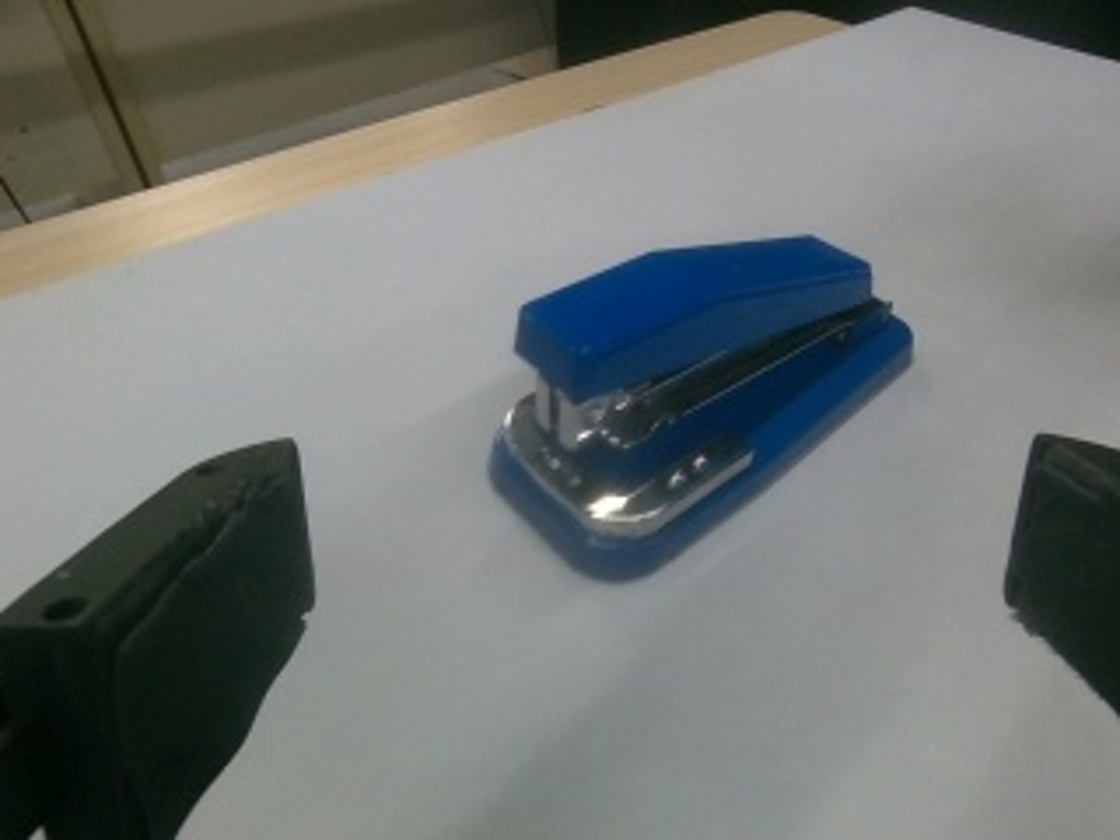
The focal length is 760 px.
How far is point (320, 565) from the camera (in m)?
0.184
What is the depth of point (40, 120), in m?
1.136
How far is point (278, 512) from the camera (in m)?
0.082
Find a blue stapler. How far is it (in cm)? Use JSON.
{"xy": [712, 348], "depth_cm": 18.0}
